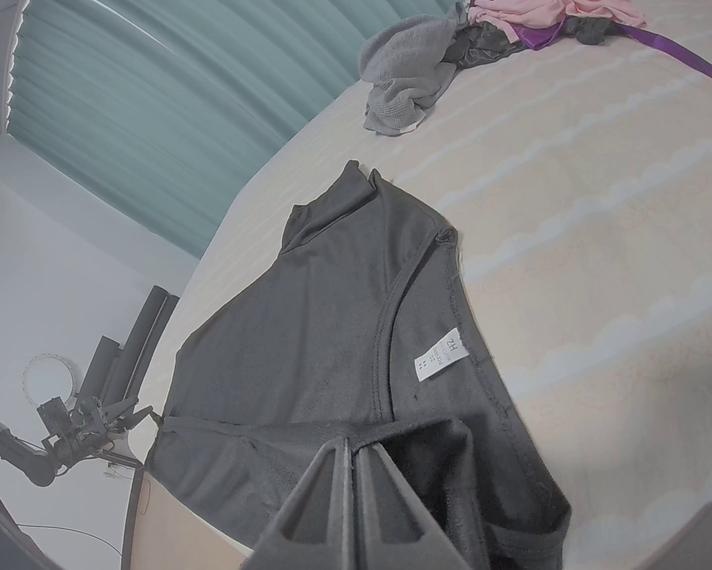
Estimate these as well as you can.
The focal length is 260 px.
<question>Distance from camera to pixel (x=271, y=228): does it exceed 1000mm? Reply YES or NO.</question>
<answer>NO.</answer>
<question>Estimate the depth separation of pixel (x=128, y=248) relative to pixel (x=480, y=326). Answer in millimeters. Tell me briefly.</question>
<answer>Approximately 1764mm.</answer>
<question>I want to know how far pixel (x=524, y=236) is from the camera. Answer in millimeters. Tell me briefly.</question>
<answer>Estimated at 147mm.</answer>
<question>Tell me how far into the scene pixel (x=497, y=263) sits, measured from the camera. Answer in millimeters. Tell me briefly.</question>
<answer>Somewhere near 152mm.</answer>
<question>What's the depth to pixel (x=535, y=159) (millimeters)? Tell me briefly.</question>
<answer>170mm from the camera.</answer>
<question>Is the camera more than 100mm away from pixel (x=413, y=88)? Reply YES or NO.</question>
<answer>YES.</answer>
